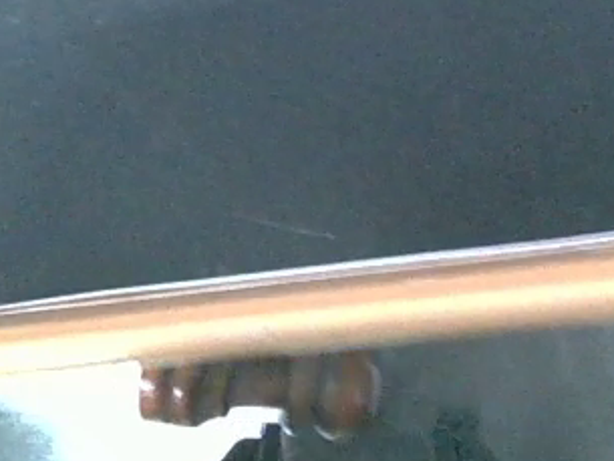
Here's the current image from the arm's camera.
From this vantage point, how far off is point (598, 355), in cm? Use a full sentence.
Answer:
From where the picture was taken, point (598, 355) is about 9.7 cm away.
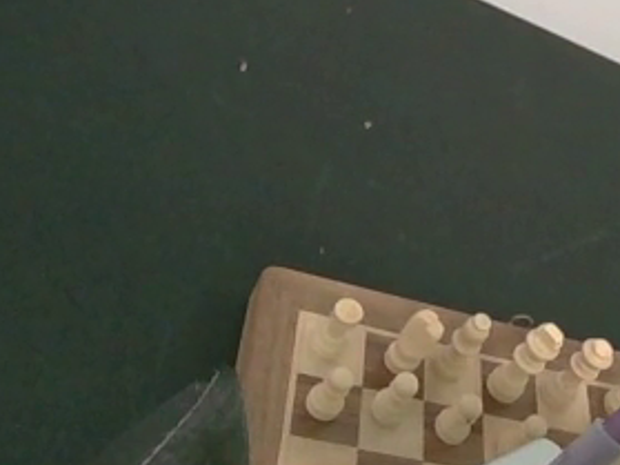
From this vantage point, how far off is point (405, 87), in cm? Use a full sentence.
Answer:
From where the picture was taken, point (405, 87) is about 59.1 cm away.
